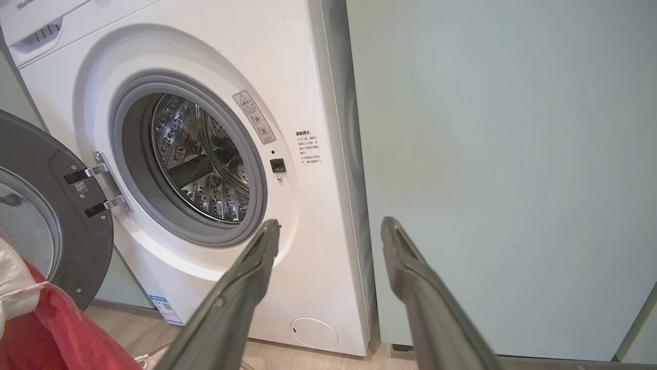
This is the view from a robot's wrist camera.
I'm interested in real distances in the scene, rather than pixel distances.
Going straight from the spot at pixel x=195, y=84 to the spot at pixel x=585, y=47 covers 49 cm.
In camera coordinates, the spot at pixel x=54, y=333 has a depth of 22 cm.
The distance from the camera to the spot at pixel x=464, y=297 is 42 cm.
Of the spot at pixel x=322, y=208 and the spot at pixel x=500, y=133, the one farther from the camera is the spot at pixel x=322, y=208.
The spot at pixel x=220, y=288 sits 7 cm from the camera.
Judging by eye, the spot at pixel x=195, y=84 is 37 cm from the camera.
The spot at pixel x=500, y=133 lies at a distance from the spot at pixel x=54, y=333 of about 52 cm.
